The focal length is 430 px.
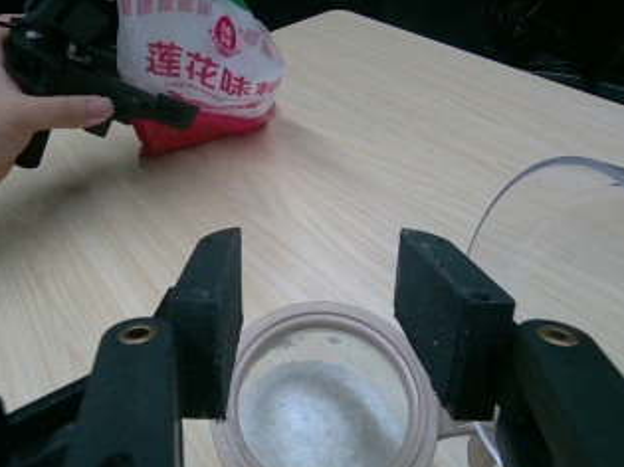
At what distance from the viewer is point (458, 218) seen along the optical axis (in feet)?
1.115

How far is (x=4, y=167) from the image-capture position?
292 mm

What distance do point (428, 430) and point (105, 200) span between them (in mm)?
321

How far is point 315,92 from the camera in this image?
0.482 m

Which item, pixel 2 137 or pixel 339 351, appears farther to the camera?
pixel 2 137

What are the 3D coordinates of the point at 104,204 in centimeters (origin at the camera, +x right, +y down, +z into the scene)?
(-17.9, -2.5, 35.8)

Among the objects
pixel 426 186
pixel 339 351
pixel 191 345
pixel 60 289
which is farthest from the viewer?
pixel 426 186

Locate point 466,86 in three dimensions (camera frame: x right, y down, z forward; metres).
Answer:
(0.168, -0.161, 0.482)

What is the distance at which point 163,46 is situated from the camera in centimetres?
30.0

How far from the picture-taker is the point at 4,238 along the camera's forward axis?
0.332 meters

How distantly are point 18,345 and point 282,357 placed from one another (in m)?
0.202

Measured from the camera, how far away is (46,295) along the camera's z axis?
0.292 meters

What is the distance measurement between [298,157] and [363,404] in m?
0.272

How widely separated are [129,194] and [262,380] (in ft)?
0.847

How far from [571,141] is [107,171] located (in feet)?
1.404

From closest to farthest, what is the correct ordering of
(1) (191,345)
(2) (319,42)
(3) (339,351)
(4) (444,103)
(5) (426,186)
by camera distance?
(1) (191,345) → (3) (339,351) → (5) (426,186) → (4) (444,103) → (2) (319,42)

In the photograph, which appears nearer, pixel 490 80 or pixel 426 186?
pixel 426 186

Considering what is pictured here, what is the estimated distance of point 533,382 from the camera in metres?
0.064

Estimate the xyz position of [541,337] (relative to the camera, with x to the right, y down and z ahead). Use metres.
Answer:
(0.036, 0.016, 0.070)

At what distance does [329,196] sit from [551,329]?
29.3 cm

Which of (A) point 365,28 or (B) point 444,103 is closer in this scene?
(B) point 444,103

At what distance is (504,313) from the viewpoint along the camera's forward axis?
0.073 m

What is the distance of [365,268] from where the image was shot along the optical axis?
12.10 inches
